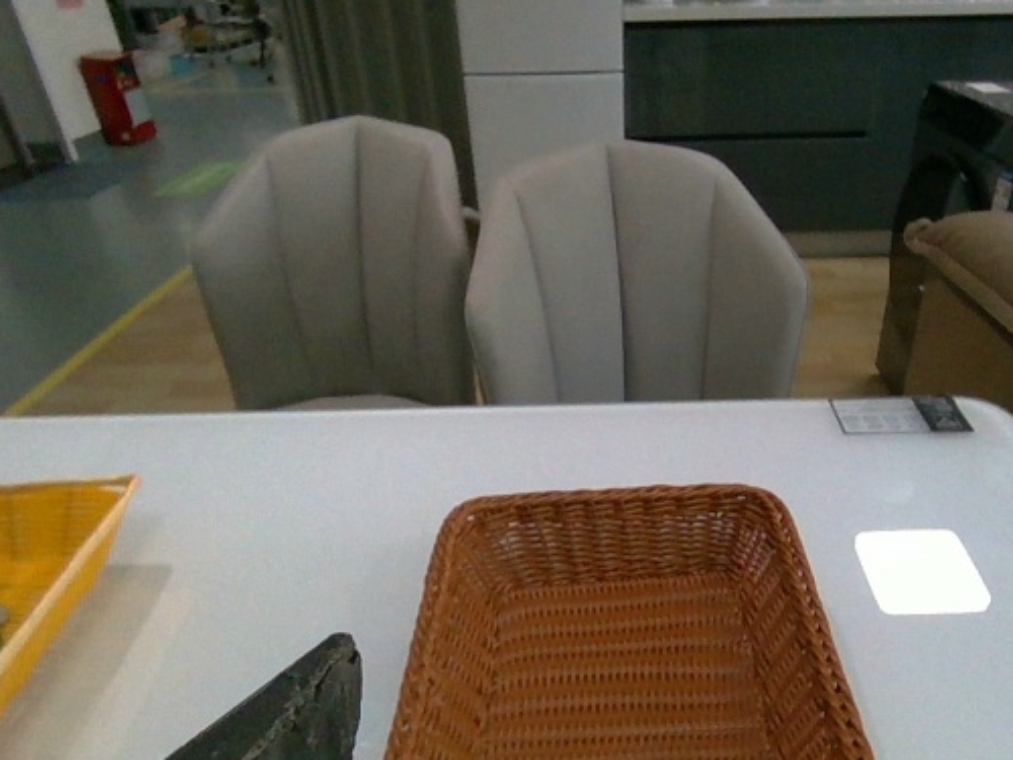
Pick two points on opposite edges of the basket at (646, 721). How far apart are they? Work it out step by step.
Physical span ≈ 24.0 cm
Opposite edges: (394, 721), (860, 721)
Apparent span = 860 − 394 = 466 px
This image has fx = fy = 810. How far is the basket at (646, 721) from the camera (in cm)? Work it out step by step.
Depth = focal length × physical span / apparent span = 810 × 24.0 / 466 = 41.7 cm
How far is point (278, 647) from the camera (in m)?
0.560
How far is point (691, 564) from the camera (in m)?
0.589
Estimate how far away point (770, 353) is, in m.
1.120
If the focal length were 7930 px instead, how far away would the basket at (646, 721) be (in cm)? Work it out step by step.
Depth = focal length × physical span / apparent span = 7930 × 24.0 / 466 = 408.4 cm
